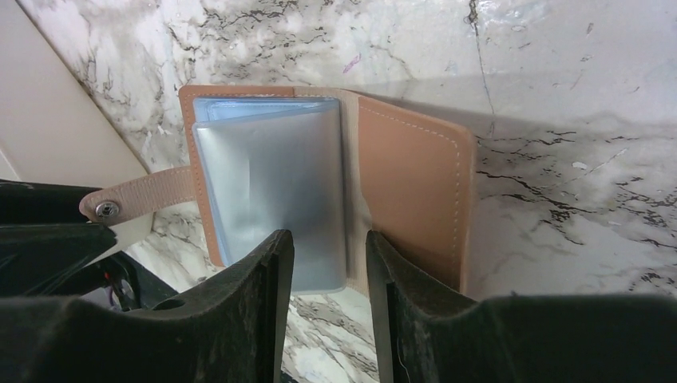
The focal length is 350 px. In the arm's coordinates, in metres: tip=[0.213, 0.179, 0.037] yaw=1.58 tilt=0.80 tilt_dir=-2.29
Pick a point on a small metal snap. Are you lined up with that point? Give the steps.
Small metal snap: at (106, 209)
Spot straight below the gripper: (339, 230)
Offset right in the image ~ -0.103 m
Offset up in the image ~ 0.003 m
Image right, in the arm's axes = (cos(yaw), sin(yaw)) = (cos(1.58), sin(1.58)) = (-0.009, 1.000)
Image up, in the arm's axes = (-sin(yaw), cos(yaw)) = (-1.000, -0.009)
Move = offset right * image right + offset up * image up = -0.103 * (-0.009, 1.000) + 0.003 * (-1.000, -0.009) = (-0.002, -0.103) m
New position = tip + move = (0.213, 0.179) + (-0.002, -0.103) = (0.211, 0.076) m
Length of the move = sqrt((-0.002)**2 + (-0.103)**2) = 0.103 m
Lined up (within 0.02 m)? 0.103 >= 0.02, so no
